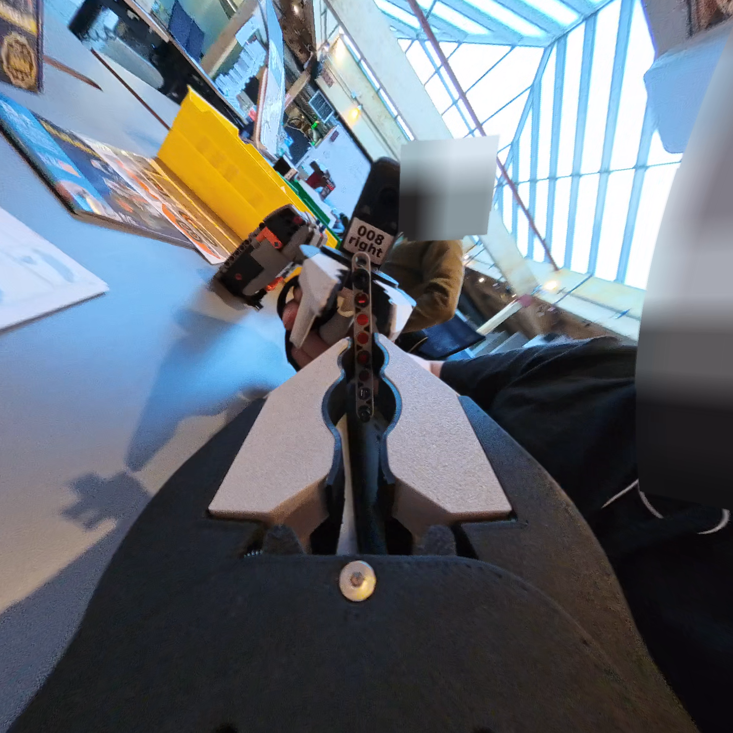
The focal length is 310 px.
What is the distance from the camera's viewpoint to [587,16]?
4.251 metres

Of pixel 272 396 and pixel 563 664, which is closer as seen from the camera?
pixel 563 664

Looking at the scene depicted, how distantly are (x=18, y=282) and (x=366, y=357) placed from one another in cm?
18.0

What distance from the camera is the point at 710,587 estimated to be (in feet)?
0.657

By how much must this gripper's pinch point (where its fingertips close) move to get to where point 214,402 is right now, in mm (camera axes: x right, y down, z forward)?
(-102, 39, 55)

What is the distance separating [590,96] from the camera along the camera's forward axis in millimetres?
4593

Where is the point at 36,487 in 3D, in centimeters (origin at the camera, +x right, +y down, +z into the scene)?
(-11.7, 4.3, 10.9)

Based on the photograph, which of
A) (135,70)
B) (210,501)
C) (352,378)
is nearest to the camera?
(210,501)

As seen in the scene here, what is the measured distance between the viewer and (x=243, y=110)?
4311mm

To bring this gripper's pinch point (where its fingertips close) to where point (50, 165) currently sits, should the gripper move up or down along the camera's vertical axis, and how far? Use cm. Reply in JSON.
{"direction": "up", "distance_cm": 13.4}

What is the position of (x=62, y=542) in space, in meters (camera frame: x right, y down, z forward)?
(-0.104, 0.060, 0.105)

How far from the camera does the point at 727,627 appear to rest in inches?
7.28

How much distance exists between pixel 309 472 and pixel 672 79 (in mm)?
2810

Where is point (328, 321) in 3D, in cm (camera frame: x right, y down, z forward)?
(-3.0, -3.6, 24.5)

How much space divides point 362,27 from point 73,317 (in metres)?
6.920

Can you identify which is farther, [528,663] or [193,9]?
[193,9]

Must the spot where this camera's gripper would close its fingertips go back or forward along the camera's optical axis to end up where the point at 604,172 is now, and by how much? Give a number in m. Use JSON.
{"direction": "forward", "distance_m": 4.709}

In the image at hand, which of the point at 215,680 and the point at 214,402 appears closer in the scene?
the point at 215,680

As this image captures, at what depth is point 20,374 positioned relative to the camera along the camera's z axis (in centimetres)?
12.9

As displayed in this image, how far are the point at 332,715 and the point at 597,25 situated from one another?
6.941m

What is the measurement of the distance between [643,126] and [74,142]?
618.7 centimetres

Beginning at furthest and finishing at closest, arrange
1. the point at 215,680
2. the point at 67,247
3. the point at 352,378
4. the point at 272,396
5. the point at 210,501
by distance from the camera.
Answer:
1. the point at 67,247
2. the point at 352,378
3. the point at 272,396
4. the point at 210,501
5. the point at 215,680

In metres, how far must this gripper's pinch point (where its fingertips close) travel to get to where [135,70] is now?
5.644

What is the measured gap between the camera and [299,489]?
68mm

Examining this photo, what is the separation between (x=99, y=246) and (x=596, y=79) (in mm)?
6811

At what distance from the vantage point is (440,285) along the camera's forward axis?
3.687 ft

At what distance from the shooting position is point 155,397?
174 mm
